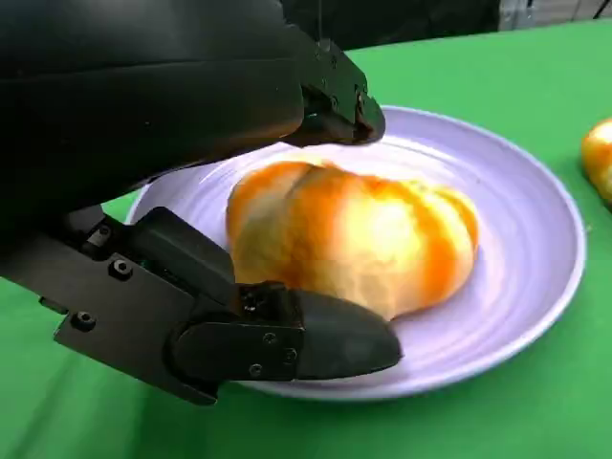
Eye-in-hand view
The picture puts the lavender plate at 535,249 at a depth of 0.16 m.
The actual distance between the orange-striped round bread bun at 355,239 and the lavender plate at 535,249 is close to 0.08 m.
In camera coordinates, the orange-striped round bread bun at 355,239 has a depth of 0.13 m.
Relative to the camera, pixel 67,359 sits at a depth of 0.15 m.
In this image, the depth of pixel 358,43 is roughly 0.77 m.
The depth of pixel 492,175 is 0.19 m.
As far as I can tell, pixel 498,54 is 0.38 m from the camera.
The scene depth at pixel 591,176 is 0.20 m.
